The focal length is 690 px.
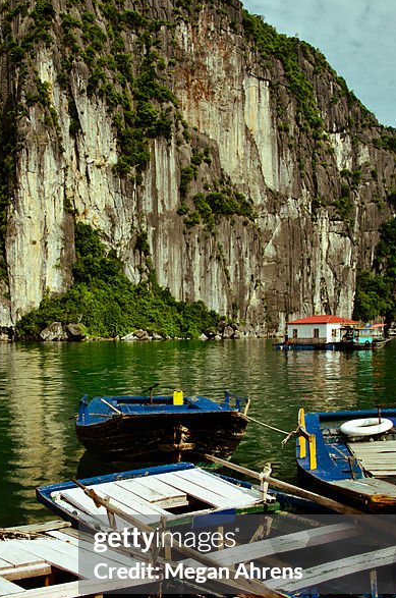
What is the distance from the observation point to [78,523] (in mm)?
9228

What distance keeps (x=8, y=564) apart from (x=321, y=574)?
3516 millimetres

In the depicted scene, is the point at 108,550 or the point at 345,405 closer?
the point at 108,550

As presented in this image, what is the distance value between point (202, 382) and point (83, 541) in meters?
27.7

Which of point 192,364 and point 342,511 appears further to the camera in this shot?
point 192,364

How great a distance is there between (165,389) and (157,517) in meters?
22.9

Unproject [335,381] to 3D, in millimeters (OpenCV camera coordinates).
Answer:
(7776, 4745, 39529)

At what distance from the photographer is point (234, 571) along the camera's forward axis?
7008 mm

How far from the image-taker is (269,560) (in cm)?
824

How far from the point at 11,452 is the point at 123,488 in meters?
8.87

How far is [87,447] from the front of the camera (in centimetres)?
1686

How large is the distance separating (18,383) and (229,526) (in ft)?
88.5

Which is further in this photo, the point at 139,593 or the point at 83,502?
the point at 83,502

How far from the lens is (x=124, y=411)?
689 inches

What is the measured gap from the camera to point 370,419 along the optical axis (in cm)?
1542

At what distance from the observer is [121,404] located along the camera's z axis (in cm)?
1887

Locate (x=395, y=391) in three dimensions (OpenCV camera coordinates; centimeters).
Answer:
(928, 443, 3295)

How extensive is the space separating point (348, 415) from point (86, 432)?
247 inches

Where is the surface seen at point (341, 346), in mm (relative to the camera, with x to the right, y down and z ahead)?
(16059, 5536, 78741)

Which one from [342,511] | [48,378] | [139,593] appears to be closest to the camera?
[139,593]

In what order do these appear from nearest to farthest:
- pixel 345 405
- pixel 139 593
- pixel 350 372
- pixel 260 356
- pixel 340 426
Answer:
pixel 139 593, pixel 340 426, pixel 345 405, pixel 350 372, pixel 260 356

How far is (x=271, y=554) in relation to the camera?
823cm

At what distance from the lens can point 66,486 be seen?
10618 millimetres
